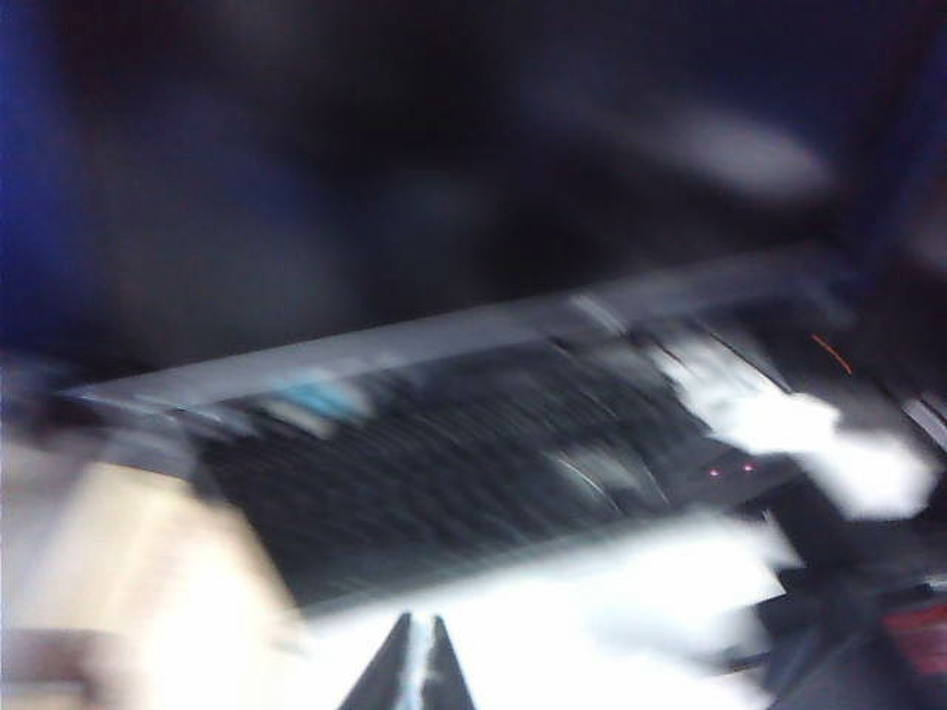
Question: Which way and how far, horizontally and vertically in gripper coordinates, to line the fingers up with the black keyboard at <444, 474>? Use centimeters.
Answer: It's 2.2 cm left and 20.8 cm down in the gripper's frame.

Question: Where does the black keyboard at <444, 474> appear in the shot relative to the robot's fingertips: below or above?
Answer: The black keyboard at <444, 474> appears above the robot's fingertips in the shot.

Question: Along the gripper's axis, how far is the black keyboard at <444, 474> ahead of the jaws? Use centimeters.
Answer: 29.1 cm along the approach axis.

